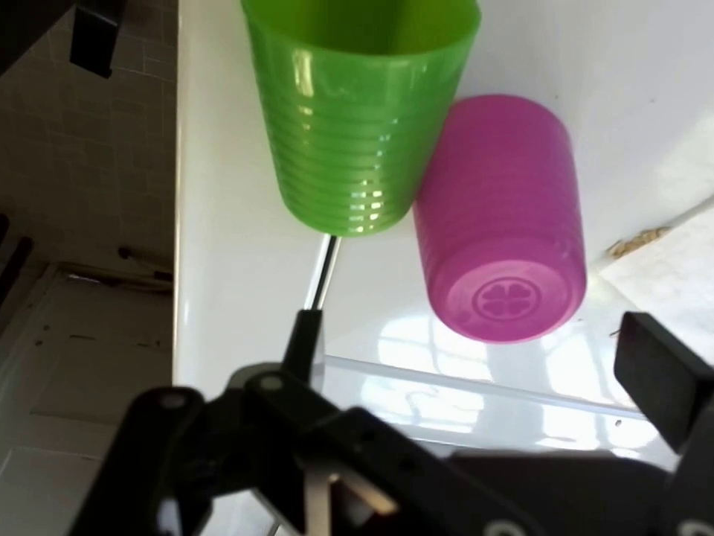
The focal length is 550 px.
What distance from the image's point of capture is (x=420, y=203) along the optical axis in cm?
22.6

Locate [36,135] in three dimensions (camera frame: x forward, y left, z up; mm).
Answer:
(1362, 790, 327)

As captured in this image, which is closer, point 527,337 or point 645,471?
point 645,471

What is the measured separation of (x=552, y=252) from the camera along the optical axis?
7.33 inches

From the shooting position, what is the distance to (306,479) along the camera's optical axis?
96 mm

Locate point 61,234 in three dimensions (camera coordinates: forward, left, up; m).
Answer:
(1.602, 0.857, 0.096)

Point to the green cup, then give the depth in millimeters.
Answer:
(362, 135), 172 millimeters

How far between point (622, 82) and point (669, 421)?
0.504ft

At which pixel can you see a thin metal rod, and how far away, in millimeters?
(324, 272), 320 millimeters

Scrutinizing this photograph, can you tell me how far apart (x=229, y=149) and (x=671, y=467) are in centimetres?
45.7

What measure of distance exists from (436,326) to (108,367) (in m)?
1.419

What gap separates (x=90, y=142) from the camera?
54.21 inches

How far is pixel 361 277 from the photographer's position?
32.1 centimetres

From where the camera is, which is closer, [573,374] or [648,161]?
[648,161]

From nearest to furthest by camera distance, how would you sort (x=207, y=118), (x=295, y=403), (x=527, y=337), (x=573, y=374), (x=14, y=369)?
(x=295, y=403) < (x=527, y=337) < (x=207, y=118) < (x=573, y=374) < (x=14, y=369)

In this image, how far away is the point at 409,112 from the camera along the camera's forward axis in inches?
6.67

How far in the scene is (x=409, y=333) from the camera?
35.5 centimetres

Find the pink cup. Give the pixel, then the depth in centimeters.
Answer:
[500, 202], 19.5 centimeters

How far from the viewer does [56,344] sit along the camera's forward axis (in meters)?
1.536

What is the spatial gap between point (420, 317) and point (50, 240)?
1583 mm
